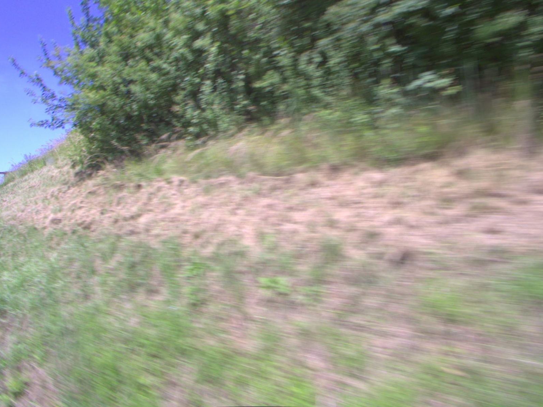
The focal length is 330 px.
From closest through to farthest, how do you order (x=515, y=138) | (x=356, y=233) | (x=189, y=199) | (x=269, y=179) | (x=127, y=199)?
(x=356, y=233), (x=515, y=138), (x=269, y=179), (x=189, y=199), (x=127, y=199)

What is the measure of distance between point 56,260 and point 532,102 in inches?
219

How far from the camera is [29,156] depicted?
1675 cm

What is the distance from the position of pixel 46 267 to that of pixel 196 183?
2158 millimetres

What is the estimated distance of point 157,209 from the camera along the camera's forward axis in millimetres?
4659

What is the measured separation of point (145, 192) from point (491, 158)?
4.55 m

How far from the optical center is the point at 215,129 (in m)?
5.80

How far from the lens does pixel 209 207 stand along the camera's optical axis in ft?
13.7

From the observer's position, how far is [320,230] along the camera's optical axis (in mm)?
3062

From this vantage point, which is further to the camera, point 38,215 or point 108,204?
point 38,215

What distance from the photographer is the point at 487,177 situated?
9.72ft

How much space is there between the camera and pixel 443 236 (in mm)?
2548

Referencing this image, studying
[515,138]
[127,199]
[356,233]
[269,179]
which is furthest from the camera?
[127,199]

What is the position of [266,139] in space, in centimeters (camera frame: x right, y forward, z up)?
(-7, 469, 86)

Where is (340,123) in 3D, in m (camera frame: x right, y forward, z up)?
(0.92, 4.52, 1.03)

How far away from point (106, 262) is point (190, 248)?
118 cm

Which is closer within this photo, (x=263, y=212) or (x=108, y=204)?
(x=263, y=212)

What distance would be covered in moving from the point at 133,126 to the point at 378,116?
4.72m

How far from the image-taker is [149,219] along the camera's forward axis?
4300 mm

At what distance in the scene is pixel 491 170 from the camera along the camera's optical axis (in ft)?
9.87

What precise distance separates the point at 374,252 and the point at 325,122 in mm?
2406

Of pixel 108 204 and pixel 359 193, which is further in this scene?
pixel 108 204

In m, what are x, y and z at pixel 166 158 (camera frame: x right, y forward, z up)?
(-1.81, 5.66, 0.73)
